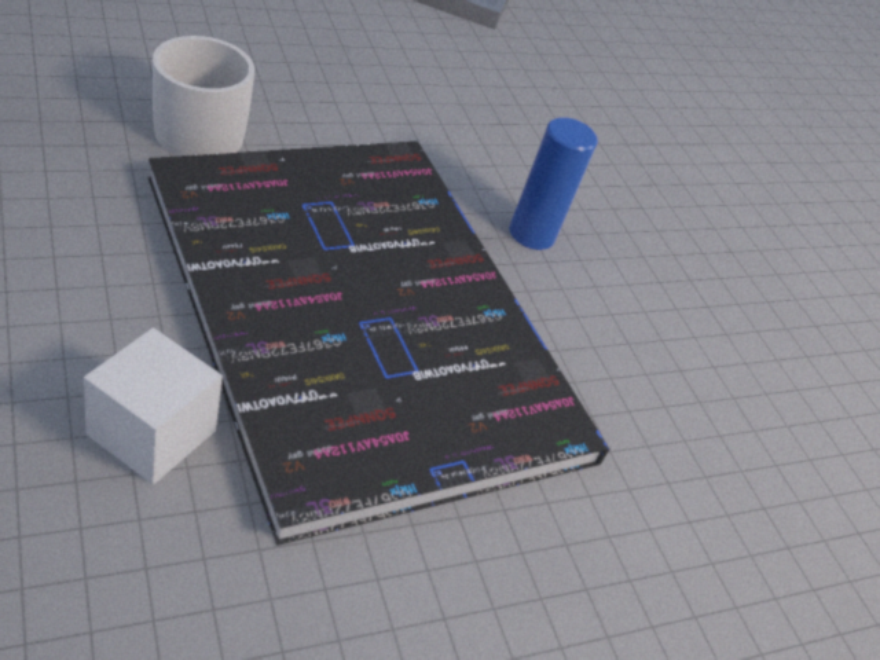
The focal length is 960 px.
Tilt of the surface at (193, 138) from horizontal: 87 degrees
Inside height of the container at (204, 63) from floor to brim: 4.0 cm
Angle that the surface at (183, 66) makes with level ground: 89 degrees
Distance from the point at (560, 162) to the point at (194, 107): 17.6 cm
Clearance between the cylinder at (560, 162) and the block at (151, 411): 19.6 cm
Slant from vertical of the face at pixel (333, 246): 90 degrees
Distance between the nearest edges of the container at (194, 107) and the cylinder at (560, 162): 14.4 cm
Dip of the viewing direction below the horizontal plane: 44 degrees
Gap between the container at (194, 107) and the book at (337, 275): 0.9 cm
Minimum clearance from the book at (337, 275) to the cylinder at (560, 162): 2.7 cm
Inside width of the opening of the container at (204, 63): 4.3 cm
